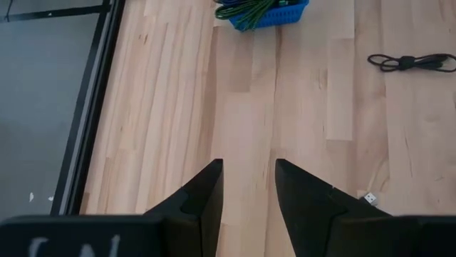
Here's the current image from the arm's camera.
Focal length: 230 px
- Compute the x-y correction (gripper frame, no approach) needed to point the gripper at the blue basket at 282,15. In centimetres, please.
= right: 8.5, then up: 11.0
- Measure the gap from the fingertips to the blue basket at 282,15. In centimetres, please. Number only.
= 39.6
